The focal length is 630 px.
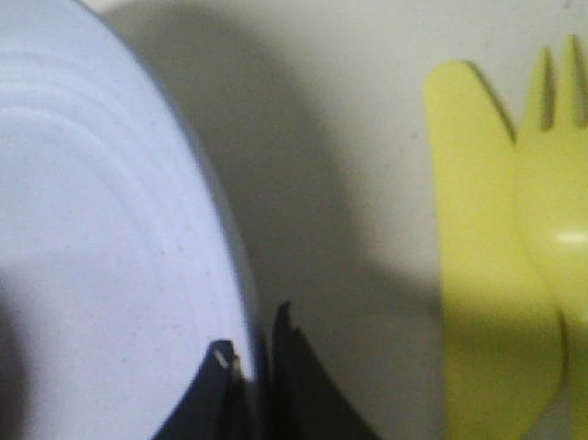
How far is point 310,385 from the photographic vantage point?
0.094m

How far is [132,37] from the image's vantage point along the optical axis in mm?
210

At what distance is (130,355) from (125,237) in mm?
29

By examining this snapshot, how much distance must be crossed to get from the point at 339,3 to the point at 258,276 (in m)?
0.075

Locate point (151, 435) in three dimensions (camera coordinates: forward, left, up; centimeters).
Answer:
(14.4, 3.3, -5.0)

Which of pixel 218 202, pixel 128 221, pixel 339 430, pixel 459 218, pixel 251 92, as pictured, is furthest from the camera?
pixel 251 92

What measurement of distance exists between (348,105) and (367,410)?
0.239 feet

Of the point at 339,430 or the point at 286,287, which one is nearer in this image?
the point at 339,430

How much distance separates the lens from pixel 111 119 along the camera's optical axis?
152 millimetres

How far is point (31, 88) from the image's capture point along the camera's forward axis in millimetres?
171

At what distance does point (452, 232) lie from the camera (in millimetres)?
135

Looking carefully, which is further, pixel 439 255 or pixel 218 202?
pixel 439 255

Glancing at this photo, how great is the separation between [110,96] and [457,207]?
8.4 centimetres

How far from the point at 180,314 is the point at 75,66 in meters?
0.068

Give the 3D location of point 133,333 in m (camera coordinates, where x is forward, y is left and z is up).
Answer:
(0.152, 0.039, -0.028)

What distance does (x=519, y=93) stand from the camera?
135 millimetres

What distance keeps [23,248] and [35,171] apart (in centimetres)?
2.2

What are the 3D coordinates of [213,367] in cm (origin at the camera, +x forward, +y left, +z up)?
(9.9, 1.3, -2.4)

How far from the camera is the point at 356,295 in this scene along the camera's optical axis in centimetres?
14.6

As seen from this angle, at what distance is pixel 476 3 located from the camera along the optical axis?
146mm

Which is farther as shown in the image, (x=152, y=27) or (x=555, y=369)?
(x=152, y=27)

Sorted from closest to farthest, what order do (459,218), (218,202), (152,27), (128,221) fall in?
(218,202) < (459,218) < (128,221) < (152,27)

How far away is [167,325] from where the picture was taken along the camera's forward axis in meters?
0.145
